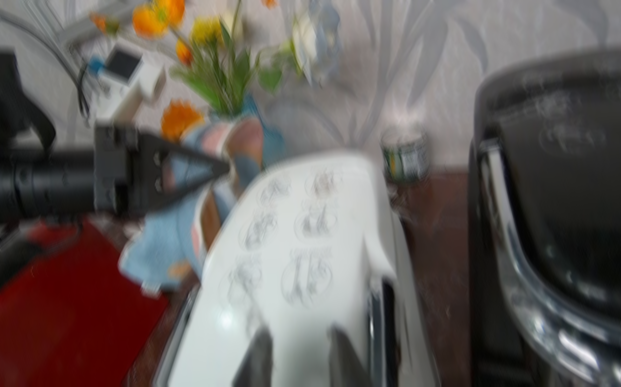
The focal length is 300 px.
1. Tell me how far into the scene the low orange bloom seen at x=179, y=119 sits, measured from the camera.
31.0 centimeters
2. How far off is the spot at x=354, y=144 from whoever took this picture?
59.8 centimeters
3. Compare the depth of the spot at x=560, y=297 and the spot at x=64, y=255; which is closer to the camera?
the spot at x=560, y=297
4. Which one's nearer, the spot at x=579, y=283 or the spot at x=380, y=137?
the spot at x=579, y=283
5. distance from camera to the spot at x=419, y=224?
45.2 centimeters
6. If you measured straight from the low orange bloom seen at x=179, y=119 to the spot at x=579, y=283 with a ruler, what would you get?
32.0 centimeters
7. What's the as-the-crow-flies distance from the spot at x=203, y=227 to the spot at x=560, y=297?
23.4 centimeters
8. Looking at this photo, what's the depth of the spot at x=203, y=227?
26.2 centimeters
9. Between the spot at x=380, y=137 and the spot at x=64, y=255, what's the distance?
48.1 centimeters
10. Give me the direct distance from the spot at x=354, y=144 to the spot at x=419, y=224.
20.9 centimeters
